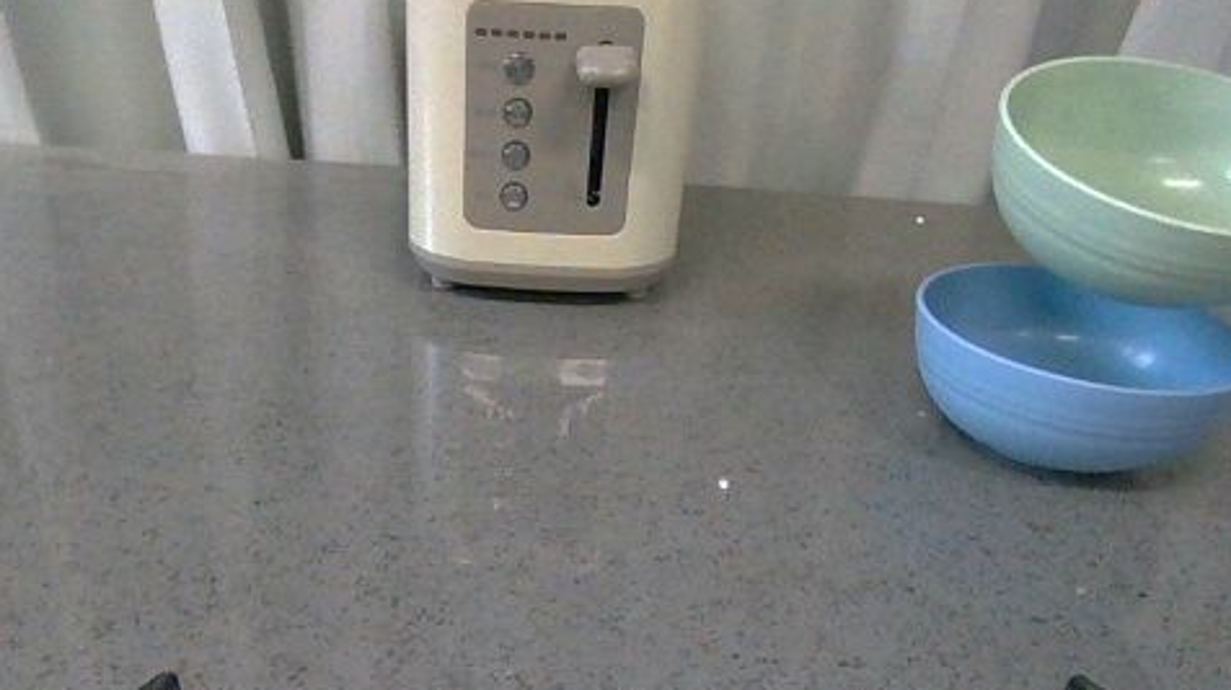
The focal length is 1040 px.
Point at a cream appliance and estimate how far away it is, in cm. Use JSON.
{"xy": [552, 14], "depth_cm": 48.9}
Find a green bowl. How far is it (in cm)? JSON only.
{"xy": [1139, 171], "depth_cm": 46.4}
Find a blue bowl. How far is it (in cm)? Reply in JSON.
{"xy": [1097, 409], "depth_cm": 39.5}
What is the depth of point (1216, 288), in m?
0.389
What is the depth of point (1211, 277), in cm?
38.4
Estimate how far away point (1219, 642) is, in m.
0.350
